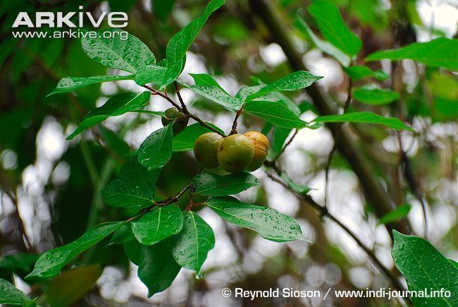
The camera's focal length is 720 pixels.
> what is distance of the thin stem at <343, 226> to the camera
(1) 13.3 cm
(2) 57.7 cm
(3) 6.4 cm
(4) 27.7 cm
2
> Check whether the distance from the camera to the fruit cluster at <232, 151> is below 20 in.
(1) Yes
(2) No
1
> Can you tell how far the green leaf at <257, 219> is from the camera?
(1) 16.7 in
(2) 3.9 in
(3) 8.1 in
1
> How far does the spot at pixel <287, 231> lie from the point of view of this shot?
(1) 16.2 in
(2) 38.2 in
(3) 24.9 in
1
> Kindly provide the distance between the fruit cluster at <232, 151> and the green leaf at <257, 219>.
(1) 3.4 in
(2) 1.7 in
2
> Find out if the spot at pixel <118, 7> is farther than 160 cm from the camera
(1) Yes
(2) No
2
